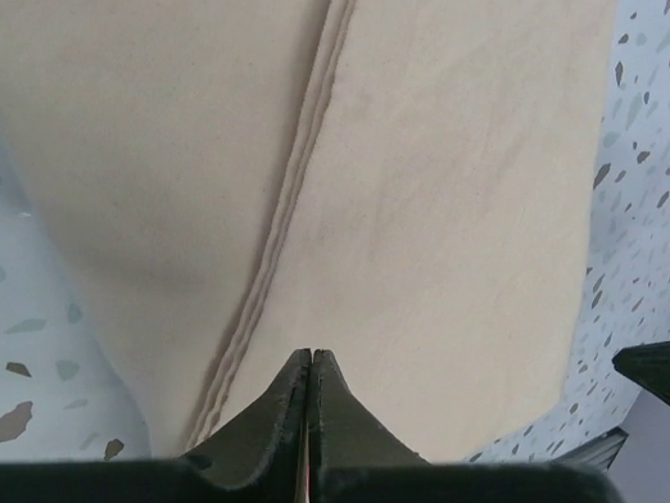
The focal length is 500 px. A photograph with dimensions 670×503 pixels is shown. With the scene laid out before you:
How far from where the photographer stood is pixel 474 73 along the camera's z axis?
221mm

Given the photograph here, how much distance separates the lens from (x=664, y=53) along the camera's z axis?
0.359m

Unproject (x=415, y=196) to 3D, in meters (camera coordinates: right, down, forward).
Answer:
(0.033, -0.022, 0.208)

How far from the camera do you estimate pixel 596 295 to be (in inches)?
18.89

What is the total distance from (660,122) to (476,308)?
0.889ft

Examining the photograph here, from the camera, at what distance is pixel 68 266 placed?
16.3cm

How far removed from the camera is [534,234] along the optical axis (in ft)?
0.849

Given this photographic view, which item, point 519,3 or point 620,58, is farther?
point 620,58

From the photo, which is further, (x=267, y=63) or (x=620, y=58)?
(x=620, y=58)

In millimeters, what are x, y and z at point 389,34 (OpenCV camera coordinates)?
(21, -83, 194)

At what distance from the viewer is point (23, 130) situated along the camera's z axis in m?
0.151

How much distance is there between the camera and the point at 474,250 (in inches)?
9.41

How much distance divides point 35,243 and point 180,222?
0.056m

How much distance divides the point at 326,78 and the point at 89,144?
84mm

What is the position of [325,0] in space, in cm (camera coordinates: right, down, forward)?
(-0.4, -9.3, 18.8)

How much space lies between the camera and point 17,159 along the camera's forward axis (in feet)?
0.502

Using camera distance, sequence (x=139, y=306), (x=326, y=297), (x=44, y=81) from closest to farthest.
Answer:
(x=44, y=81) → (x=139, y=306) → (x=326, y=297)

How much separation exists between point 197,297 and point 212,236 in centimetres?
2.1

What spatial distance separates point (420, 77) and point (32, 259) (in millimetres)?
163

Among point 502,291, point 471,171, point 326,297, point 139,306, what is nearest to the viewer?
point 139,306

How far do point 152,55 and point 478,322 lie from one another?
0.199 meters

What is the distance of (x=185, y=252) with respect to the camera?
0.167 metres

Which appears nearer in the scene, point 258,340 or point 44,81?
point 44,81
